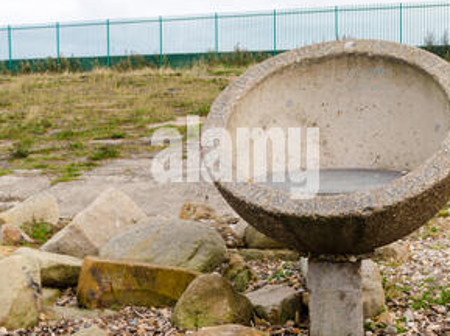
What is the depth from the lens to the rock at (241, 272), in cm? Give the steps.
Opposite edges: (229, 254), (253, 283)
Actual span parallel to the image plane ≈ 24.7 cm
Span in the image = √((253 − 229)² + (283 − 254)²) = 38 px
Focal length ≈ 650 px
Distance from the camera = focal length × actual span / span in the image = 650 × 24.7 / 38 = 422.5 cm
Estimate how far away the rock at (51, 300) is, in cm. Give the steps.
Opposite edges: (45, 288), (45, 310)
Actual span parallel to the image plane ≈ 13.8 cm
Span in the image = 310 − 288 = 22 px
Distance from the camera = focal length × actual span / span in the image = 650 × 13.8 / 22 = 407.7 cm
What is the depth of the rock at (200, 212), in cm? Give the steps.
Opposite edges: (179, 212), (216, 215)
Actual span parallel to the image plane ≈ 33.1 cm
Span in the image = √((216 − 179)² + (215 − 212)²) = 37 px
Distance from the camera = focal length × actual span / span in the image = 650 × 33.1 / 37 = 581.5 cm
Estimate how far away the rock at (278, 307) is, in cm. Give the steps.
Opposite edges: (246, 295), (301, 295)
Actual span parallel to the image plane ≈ 31.8 cm
Span in the image = 301 − 246 = 55 px
Distance from the camera = focal length × actual span / span in the image = 650 × 31.8 / 55 = 375.8 cm
